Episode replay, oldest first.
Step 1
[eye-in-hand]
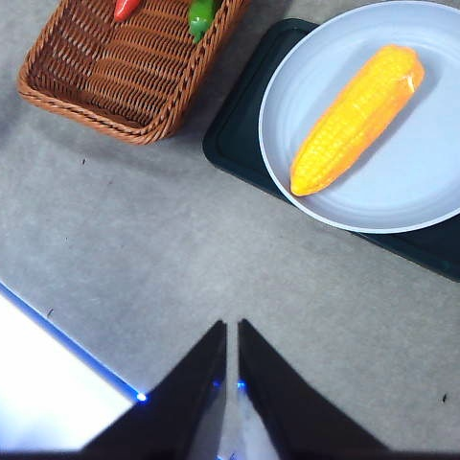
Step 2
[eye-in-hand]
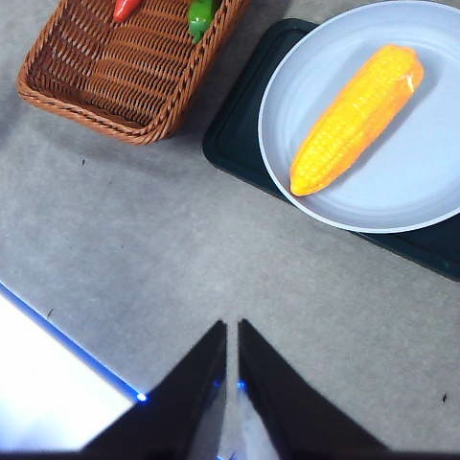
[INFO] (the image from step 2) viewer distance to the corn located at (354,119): 32.7 centimetres.
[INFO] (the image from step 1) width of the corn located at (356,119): 4.2 centimetres.
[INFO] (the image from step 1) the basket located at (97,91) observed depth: 47.0 centimetres.
